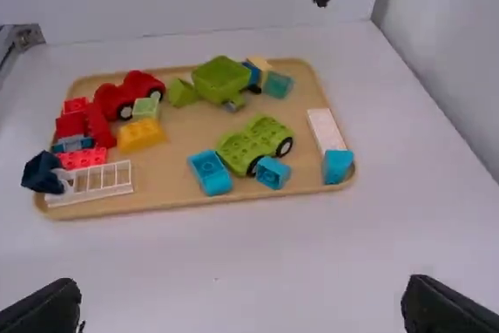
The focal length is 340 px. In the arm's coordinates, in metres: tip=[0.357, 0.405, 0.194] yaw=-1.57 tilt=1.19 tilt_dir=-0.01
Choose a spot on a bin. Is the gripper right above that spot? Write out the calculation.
Bin: pixel (221, 79)
Spot straight below the gripper: below the picture
Gap right in the picture ≈ -0.028 m
Gap up in the picture ≈ 0.374 m
Picture right, in the arm's axes = (cos(yaw), sin(yaw)) = (cos(-1.57), sin(-1.57)) = (0.001, -1.000)
Picture up, in the arm's axes = (-sin(yaw), cos(yaw)) = (1.000, 0.001)
Move = gap right × picture right + gap up × picture up = -0.028 × (0.001, -1.000) + 0.374 × (1.000, 0.001) = (0.374, 0.028) m
New position = tip + move = (0.357, 0.405) + (0.374, 0.028) = (0.731, 0.433) m
Length of the move = √(0.374² + 0.028²) = 0.375 m
Lined up (within 0.02 m)? 0.375 ≥ 0.02, so no
